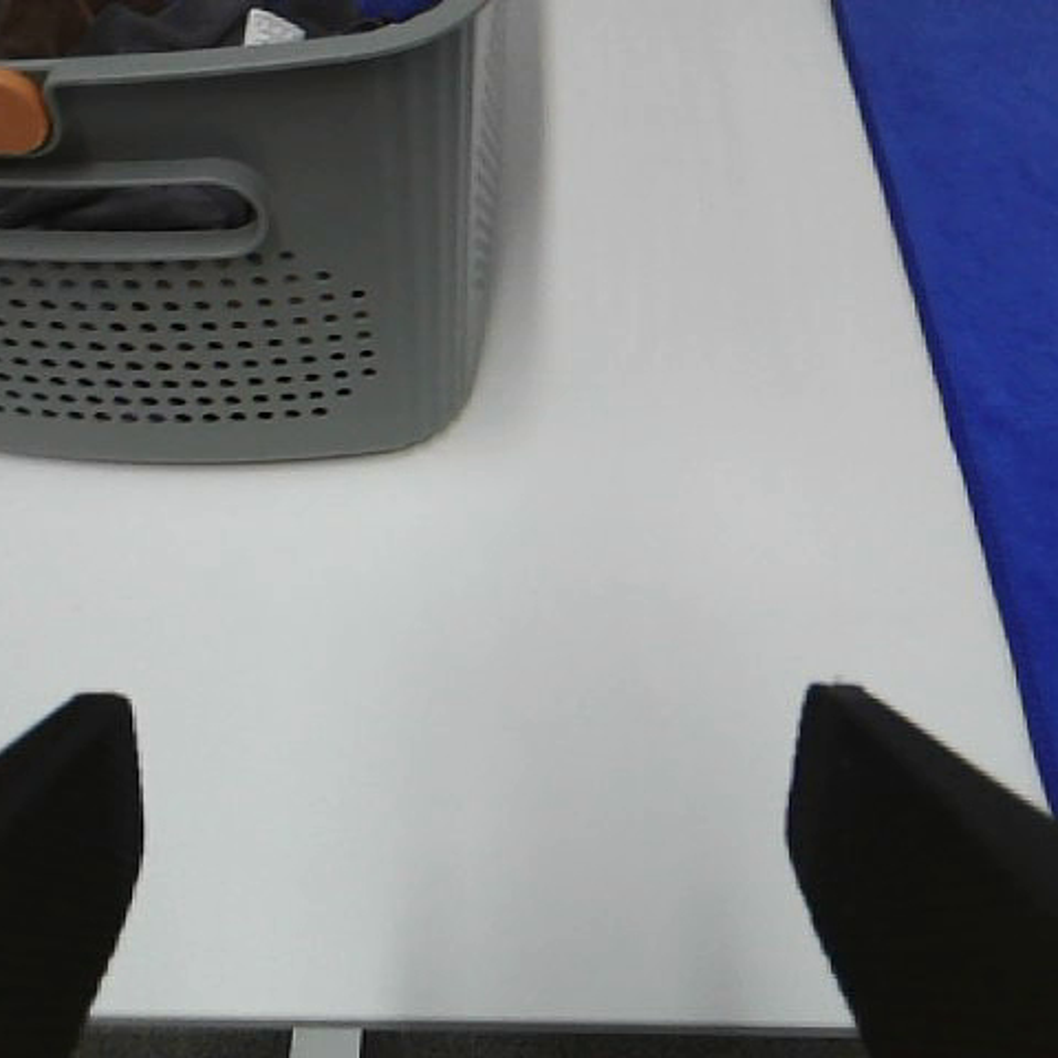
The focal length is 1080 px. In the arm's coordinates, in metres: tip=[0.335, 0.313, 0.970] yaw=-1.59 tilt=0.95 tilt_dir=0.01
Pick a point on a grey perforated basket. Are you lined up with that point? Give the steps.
Grey perforated basket: at (303, 331)
Going straight down, the gripper lands at: (476, 1042)
Error right in the image ≈ -0.057 m
Error up in the image ≈ 0.205 m
Image right, in the arm's axes = (cos(yaw), sin(yaw)) = (cos(-1.59), sin(-1.59)) = (-0.019, -1.000)
Image up, in the arm's axes = (-sin(yaw), cos(yaw)) = (1.000, -0.019)
Move = error right × image right + error up × image up = -0.057 × (-0.019, -1.000) + 0.205 × (1.000, -0.019) = (0.206, 0.053) m
Target = tip + move = (0.335, 0.313) + (0.206, 0.053) = (0.541, 0.366) m
Length of the move = √(0.206² + 0.053²) = 0.213 m
Lined up (within 0.02 m)? 0.213 ≥ 0.02, so no
